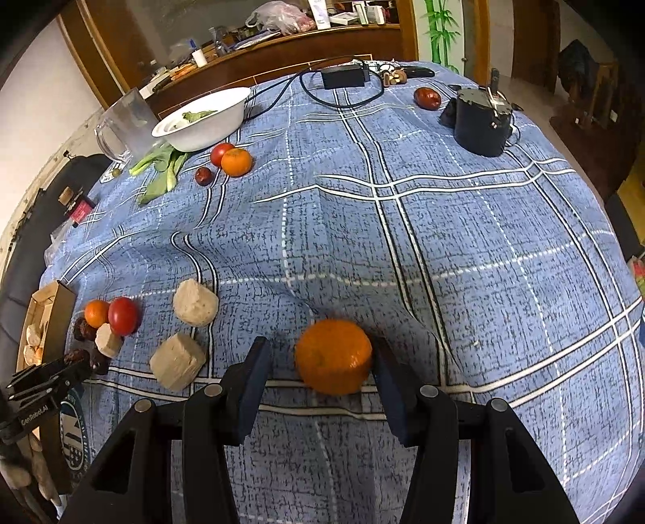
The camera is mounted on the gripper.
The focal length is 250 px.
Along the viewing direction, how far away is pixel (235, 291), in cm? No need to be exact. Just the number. 16
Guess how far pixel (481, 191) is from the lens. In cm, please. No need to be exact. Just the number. 16
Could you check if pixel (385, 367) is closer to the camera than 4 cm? No
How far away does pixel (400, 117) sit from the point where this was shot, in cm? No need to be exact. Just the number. 23
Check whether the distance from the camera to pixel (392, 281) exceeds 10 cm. Yes
